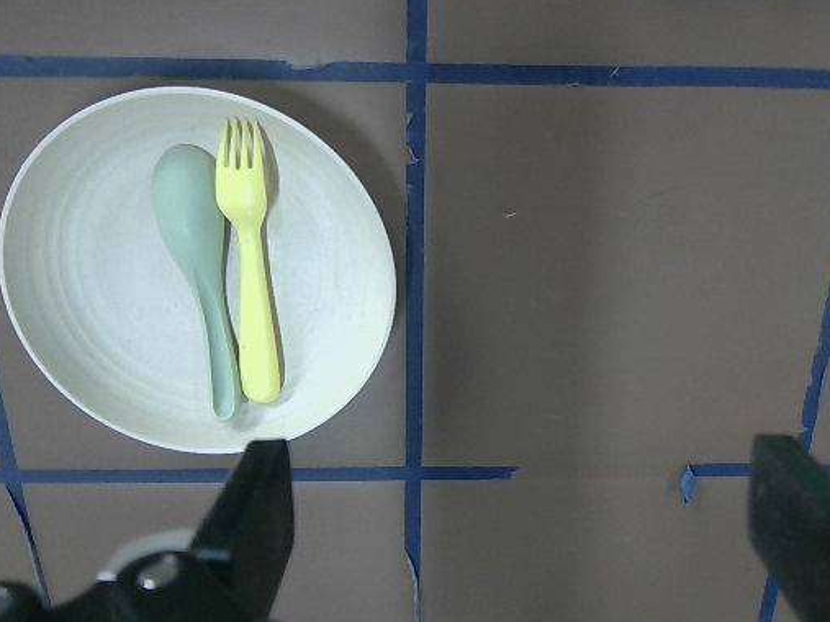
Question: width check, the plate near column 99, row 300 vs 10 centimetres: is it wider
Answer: Yes.

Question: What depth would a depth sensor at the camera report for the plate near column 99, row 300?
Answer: ~41.4 centimetres.

